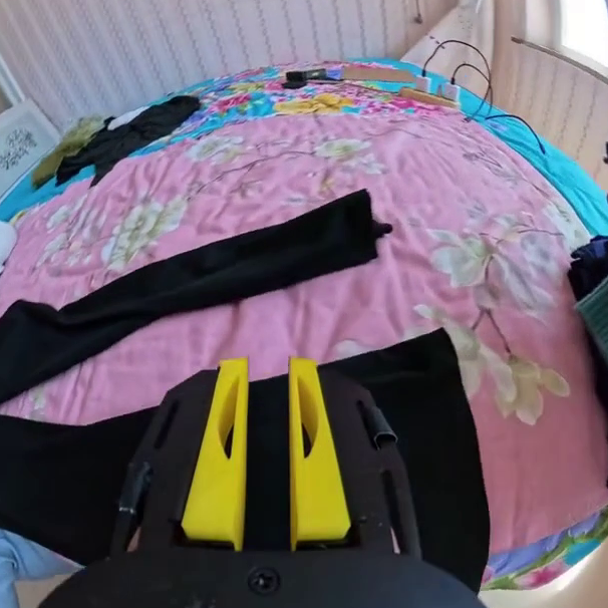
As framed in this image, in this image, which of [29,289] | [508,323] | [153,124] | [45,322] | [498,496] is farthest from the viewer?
[153,124]

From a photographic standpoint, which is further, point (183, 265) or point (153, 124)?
point (153, 124)

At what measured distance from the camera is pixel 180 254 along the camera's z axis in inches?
13.40

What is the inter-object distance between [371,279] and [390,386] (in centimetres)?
11.8

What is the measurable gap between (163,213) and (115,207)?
0.172 meters

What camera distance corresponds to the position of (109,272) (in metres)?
0.378

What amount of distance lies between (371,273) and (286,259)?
0.091m

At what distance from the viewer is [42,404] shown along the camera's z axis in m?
0.245

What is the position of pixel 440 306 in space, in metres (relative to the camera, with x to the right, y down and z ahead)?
(0.141, -0.002, 0.276)

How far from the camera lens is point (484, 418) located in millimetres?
199

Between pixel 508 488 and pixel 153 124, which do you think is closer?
pixel 508 488

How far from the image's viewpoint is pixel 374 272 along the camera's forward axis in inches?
11.86

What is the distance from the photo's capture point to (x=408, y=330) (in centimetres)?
25.9

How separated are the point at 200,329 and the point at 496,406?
293 millimetres

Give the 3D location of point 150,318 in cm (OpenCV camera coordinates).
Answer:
(-17.4, 1.1, 29.3)

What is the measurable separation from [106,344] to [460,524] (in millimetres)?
401

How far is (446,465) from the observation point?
18.0cm

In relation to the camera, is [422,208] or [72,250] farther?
[72,250]

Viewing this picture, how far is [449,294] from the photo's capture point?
0.285 metres

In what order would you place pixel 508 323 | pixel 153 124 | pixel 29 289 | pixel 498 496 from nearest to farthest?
pixel 498 496
pixel 508 323
pixel 29 289
pixel 153 124

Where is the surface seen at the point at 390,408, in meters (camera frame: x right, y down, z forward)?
(0.071, 0.080, 0.210)

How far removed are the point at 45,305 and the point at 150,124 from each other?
0.816 metres

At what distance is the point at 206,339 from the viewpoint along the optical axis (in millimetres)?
272
